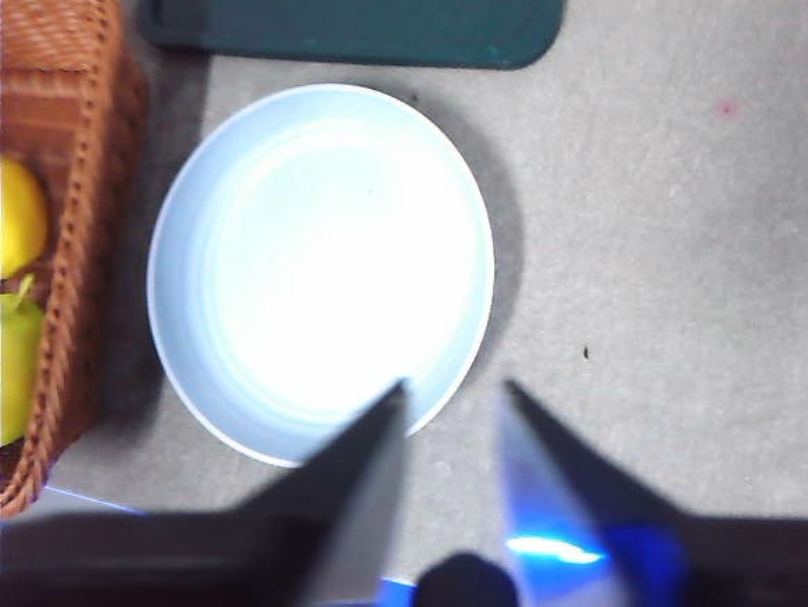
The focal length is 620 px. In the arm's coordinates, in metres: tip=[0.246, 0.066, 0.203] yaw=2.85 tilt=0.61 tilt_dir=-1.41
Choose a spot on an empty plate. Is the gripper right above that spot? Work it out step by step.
Empty plate: at (320, 265)
Going straight down, the gripper lands at: (566, 397)
Offset right in the picture ≈ -0.135 m
Offset up in the picture ≈ 0.069 m
Picture right, in the arm's axes = (cos(yaw), sin(yaw)) = (cos(2.85), sin(2.85)) = (-0.958, 0.287)
Picture up, in the arm's axes = (-sin(yaw), cos(yaw)) = (-0.287, -0.958)
Move = offset right × picture right + offset up × picture up = -0.135 × (-0.958, 0.287) + 0.069 × (-0.287, -0.958) = (0.110, -0.105) m
New position = tip + move = (0.246, 0.066) + (0.110, -0.105) = (0.356, -0.039) m
Length of the move = √(0.110² + (-0.105)²) = 0.152 m
Lined up (within 0.02 m)? 0.152 ≥ 0.02, so no
